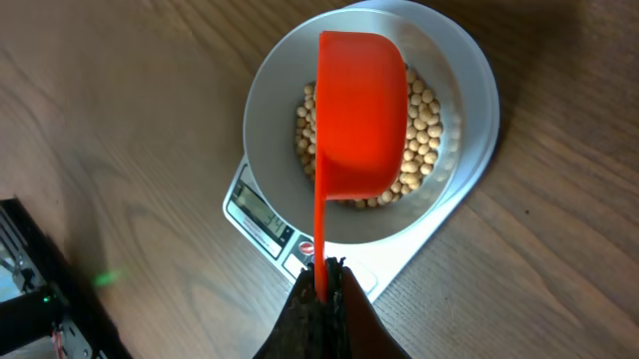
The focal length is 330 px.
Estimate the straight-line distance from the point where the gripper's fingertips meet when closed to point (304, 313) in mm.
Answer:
22

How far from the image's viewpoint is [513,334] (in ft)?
0.69

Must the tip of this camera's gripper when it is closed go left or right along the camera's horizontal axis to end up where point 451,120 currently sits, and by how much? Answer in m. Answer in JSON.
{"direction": "right", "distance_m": 0.065}

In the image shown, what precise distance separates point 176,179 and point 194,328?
0.536 feet

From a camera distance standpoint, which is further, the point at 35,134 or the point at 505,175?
the point at 35,134

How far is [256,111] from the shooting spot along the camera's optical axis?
19.1cm

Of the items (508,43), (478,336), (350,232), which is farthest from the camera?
(478,336)

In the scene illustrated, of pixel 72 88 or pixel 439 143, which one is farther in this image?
pixel 72 88

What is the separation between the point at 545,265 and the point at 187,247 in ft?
1.04

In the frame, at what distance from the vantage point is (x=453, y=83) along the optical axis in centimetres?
14.0

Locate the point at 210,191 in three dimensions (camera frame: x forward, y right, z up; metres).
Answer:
(0.322, -0.105, -0.014)

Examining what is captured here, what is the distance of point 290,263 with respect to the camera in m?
0.27

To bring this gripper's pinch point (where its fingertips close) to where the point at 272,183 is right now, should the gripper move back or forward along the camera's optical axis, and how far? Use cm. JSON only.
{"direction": "forward", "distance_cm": 9.9}

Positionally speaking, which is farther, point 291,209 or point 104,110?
point 104,110

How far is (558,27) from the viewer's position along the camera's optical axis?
0.19 m

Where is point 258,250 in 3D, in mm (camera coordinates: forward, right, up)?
(302, -54, -68)

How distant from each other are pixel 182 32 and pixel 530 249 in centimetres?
35.0

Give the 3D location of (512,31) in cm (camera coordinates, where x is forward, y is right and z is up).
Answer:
(19.7, 12.1, 9.0)

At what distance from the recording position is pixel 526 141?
7.85 inches

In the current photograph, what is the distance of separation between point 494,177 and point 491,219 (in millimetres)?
28

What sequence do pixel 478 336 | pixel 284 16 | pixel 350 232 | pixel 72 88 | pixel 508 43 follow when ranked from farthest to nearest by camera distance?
pixel 72 88
pixel 284 16
pixel 478 336
pixel 508 43
pixel 350 232

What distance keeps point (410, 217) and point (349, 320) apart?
0.338ft

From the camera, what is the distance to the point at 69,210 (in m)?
0.45

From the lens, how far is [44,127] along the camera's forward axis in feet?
1.49

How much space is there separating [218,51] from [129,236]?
0.813 feet

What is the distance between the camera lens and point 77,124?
41.7 centimetres

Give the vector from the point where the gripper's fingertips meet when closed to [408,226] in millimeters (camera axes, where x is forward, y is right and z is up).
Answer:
(57, 43, 12)
